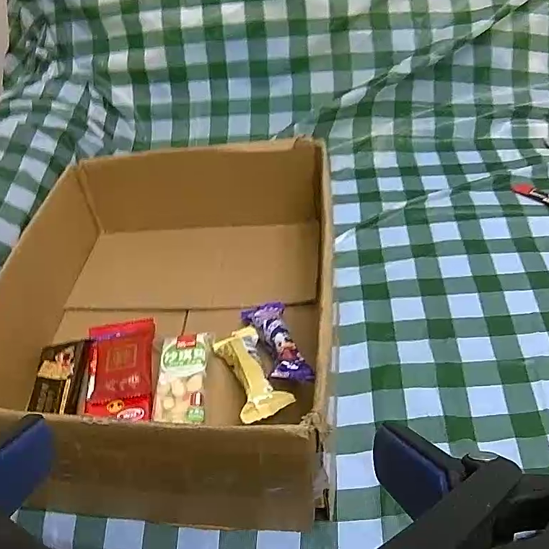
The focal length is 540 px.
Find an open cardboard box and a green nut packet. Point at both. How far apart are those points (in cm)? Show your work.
Open cardboard box: at (140, 462), depth ≈ 33.3 cm
Green nut packet: at (181, 378), depth ≈ 42.0 cm
Difference across the image ≈ 4.8 cm
Depth difference = 42.0 − 33.3 = 8.7 cm
Distance = √(difference across the image² + depth difference²) = √(4.8² + 8.7²) = 9.9 cm
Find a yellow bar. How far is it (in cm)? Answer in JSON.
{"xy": [251, 378], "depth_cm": 39.1}
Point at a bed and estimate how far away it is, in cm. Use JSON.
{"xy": [507, 318], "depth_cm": 45.7}
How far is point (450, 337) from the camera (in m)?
0.46
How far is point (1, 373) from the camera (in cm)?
43.2
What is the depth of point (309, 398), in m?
0.40
